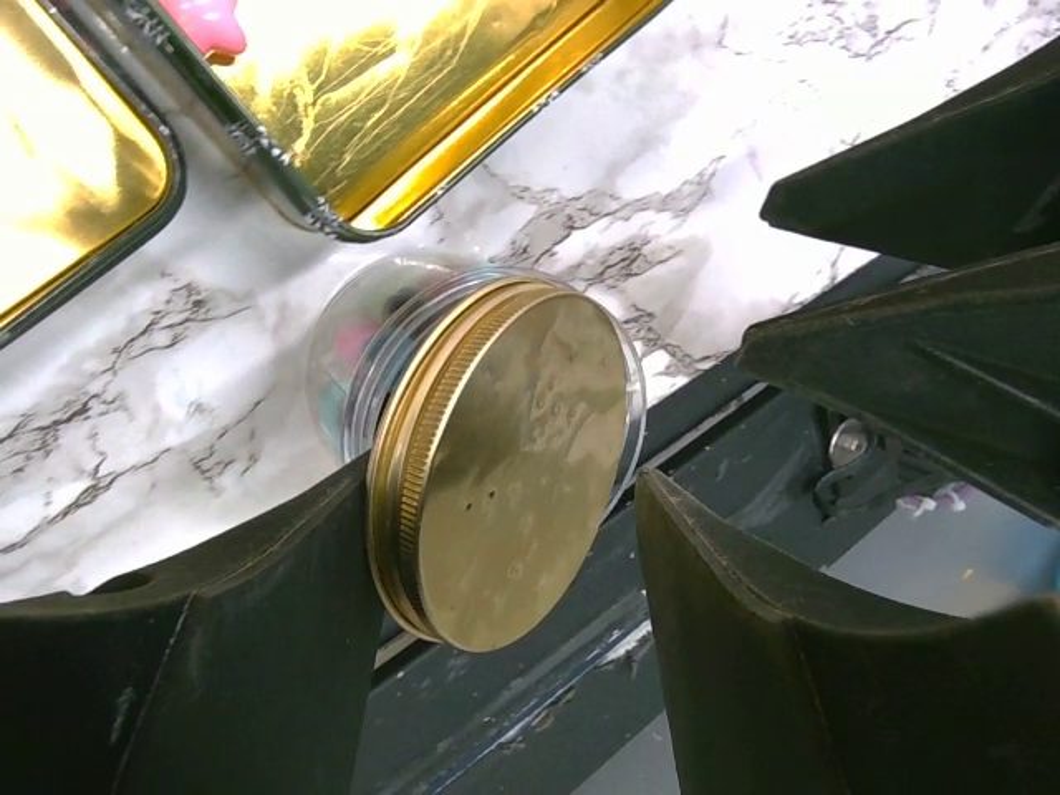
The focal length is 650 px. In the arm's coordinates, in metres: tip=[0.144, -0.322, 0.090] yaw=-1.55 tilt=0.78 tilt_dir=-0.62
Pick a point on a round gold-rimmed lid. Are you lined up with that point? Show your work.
Round gold-rimmed lid: at (502, 429)
Going straight down, the gripper lands at: (506, 487)
Gap right in the picture ≈ -0.006 m
Gap up in the picture ≈ 0.017 m
Picture right, in the arm's axes = (cos(yaw), sin(yaw)) = (cos(-1.55), sin(-1.55)) = (0.021, -1.000)
Picture up, in the arm's axes = (-sin(yaw), cos(yaw)) = (1.000, 0.021)
Move = gap right × picture right + gap up × picture up = -0.006 × (0.021, -1.000) + 0.017 × (1.000, 0.021) = (0.017, 0.006) m
New position = tip + move = (0.144, -0.322) + (0.017, 0.006) = (0.161, -0.316) m
Length of the move = √(0.017² + 0.006²) = 0.018 m
Lined up (within 0.02 m)? 0.018 < 0.02, so yes
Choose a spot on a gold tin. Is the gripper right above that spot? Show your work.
Gold tin: at (90, 166)
Going straight down, the gripper lands at: (506, 487)
Gap right in the picture ≈ -0.073 m
Gap up in the picture ≈ 0.072 m
Picture right, in the arm's axes = (cos(yaw), sin(yaw)) = (cos(-1.55), sin(-1.55)) = (0.021, -1.000)
Picture up, in the arm's axes = (-sin(yaw), cos(yaw)) = (1.000, 0.021)
Move = gap right × picture right + gap up × picture up = -0.073 × (0.021, -1.000) + 0.072 × (1.000, 0.021) = (0.070, 0.075) m
New position = tip + move = (0.144, -0.322) + (0.070, 0.075) = (0.214, -0.247) m
Length of the move = √(0.070² + 0.075²) = 0.103 m
Lined up (within 0.02 m)? 0.103 ≥ 0.02, so no
